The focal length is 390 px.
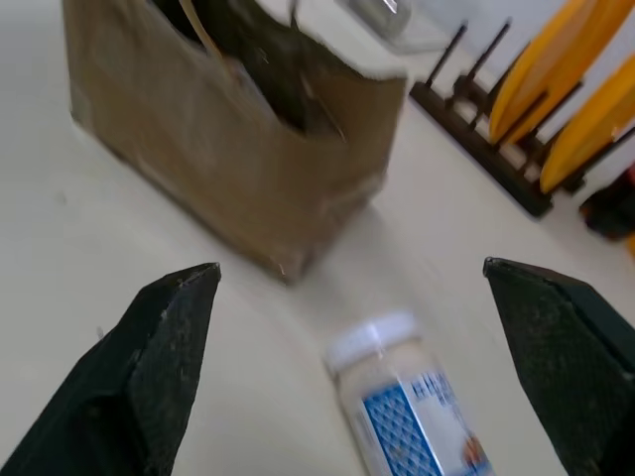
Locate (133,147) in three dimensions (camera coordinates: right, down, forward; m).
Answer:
(-0.110, -0.056, 0.238)

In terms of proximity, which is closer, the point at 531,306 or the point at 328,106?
the point at 531,306

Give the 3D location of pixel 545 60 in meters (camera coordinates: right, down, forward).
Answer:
(0.208, -0.160, 0.344)

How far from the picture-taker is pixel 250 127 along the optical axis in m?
0.177

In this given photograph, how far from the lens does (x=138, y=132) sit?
227 mm

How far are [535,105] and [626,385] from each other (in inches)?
15.88

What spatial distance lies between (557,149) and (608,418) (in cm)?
34.6

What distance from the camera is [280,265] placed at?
0.236m

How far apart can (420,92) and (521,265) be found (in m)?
0.403

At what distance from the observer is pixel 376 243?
300 millimetres

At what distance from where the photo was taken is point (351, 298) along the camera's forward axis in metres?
0.260

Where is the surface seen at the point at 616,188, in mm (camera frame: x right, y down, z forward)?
(315, -52, 399)

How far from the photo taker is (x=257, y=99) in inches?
6.76

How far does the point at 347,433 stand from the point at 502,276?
14.8cm

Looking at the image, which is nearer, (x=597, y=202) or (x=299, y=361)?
(x=299, y=361)

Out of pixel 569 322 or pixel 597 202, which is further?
pixel 597 202

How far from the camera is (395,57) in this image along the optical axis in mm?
492

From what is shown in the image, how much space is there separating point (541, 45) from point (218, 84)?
300mm

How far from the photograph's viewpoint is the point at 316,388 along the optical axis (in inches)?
8.44

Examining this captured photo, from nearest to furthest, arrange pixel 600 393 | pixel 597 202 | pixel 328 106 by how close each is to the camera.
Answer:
pixel 600 393 < pixel 328 106 < pixel 597 202

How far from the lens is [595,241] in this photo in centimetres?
42.0

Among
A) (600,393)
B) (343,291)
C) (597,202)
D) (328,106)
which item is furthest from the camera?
(597,202)

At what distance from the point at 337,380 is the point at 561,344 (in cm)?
16.4
